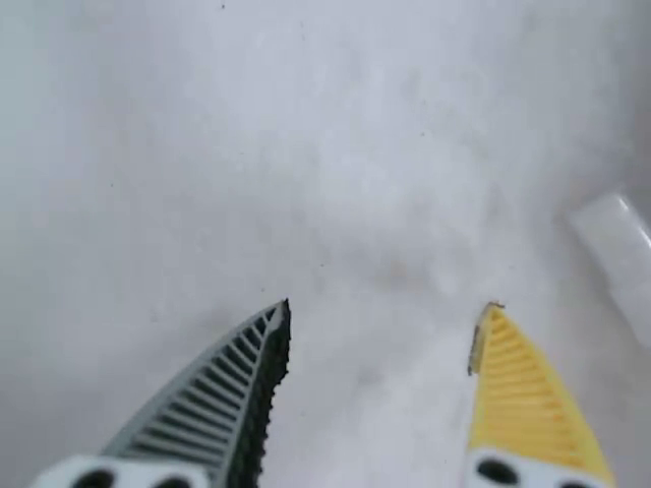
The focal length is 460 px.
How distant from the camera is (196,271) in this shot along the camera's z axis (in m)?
0.16

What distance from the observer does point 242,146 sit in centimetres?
15.9

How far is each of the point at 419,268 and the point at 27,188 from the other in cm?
13.8

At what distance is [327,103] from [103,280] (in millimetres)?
97

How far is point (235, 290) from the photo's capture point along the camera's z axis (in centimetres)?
15.9

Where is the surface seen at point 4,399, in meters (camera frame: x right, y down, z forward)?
(-0.110, 0.053, 0.157)

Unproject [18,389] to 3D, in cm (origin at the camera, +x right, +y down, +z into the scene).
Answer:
(-10.5, 4.9, 15.7)

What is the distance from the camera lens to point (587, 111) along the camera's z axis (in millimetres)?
152

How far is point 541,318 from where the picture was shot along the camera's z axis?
15.1 cm

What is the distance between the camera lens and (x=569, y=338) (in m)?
0.15

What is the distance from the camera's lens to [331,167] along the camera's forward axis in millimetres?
158

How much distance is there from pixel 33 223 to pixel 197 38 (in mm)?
85

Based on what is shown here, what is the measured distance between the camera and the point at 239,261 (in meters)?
0.16

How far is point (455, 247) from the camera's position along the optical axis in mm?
154

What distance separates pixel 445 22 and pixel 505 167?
5.2cm

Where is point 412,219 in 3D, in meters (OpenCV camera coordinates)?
(0.029, -0.009, 0.156)

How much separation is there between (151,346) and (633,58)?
0.608 ft

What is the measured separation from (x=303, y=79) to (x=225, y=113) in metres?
0.03
